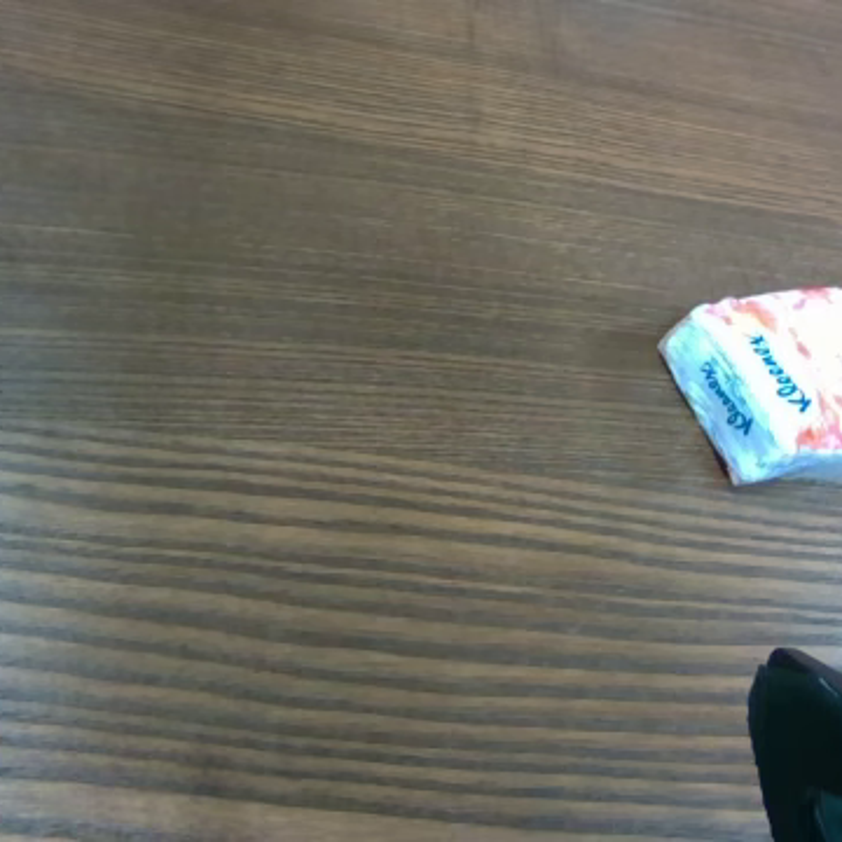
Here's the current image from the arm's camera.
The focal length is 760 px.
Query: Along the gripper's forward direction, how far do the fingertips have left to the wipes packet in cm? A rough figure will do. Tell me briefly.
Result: Approximately 14 cm.
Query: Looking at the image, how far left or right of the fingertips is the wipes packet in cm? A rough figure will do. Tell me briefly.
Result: Around 13 cm right.
